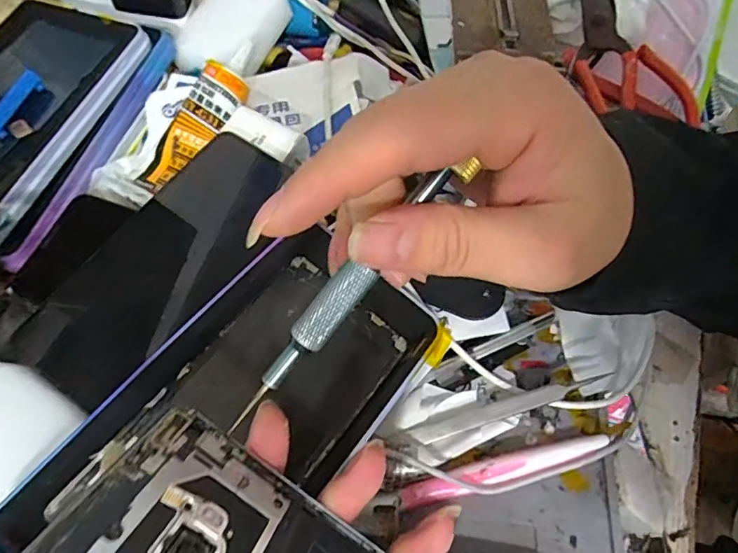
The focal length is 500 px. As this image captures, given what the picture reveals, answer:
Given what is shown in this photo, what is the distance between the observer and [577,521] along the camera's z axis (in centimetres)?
24.7

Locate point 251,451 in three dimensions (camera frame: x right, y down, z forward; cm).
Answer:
(-4.1, 6.2, 17.8)

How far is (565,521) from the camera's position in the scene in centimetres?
24.7

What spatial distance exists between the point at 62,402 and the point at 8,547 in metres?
0.064

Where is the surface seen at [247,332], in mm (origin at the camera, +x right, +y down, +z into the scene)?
(-58, 27, 244)

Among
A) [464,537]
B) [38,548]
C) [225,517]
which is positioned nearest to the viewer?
[38,548]

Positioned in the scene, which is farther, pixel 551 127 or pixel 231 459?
pixel 231 459

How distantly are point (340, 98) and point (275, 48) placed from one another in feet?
0.292

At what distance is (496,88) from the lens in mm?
136

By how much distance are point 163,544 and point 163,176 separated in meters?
0.238

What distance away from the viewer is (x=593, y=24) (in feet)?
1.225

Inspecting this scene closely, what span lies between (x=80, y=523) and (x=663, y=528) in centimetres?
26.2

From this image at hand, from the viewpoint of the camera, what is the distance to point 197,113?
1.045 feet

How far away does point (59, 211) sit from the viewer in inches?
11.91

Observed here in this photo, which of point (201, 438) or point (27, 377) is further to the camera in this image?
point (27, 377)

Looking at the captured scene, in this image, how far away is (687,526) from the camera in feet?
0.817

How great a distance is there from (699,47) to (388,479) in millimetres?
382

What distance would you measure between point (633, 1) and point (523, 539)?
403mm

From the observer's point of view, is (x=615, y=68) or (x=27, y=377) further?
(x=615, y=68)

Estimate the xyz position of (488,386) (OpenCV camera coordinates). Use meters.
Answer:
(0.067, 0.061, 0.275)

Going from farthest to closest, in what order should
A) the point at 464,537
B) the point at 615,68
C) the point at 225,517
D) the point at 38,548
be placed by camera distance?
the point at 615,68
the point at 464,537
the point at 225,517
the point at 38,548

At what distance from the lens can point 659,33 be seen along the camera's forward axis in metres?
0.383

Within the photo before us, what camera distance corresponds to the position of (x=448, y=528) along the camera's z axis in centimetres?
17.7
